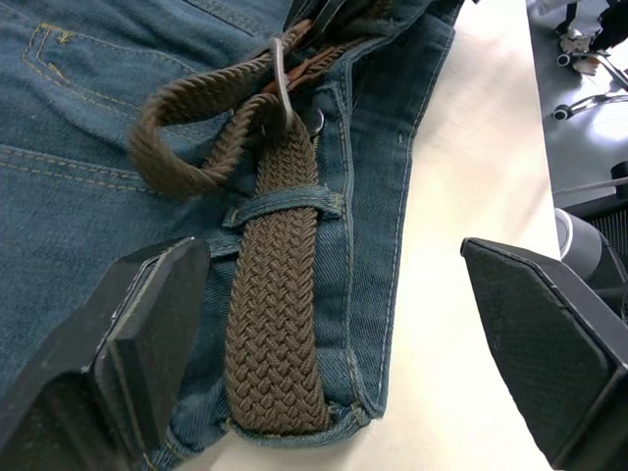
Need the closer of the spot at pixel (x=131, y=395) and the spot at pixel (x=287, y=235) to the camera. spot at pixel (x=131, y=395)
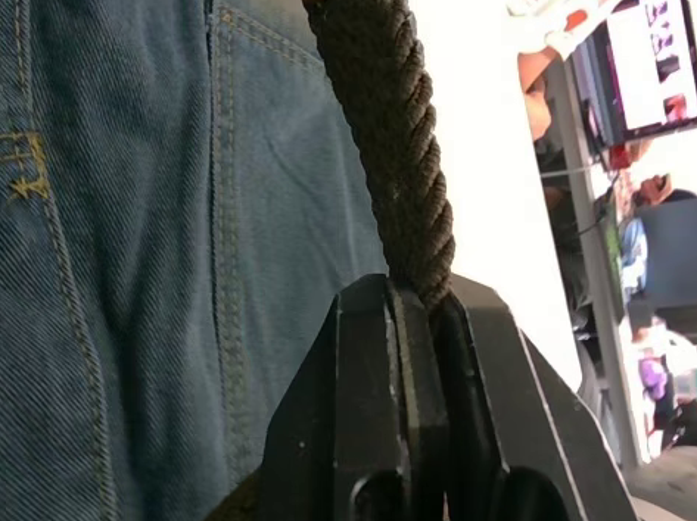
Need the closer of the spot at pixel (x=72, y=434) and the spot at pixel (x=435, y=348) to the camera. spot at pixel (x=435, y=348)
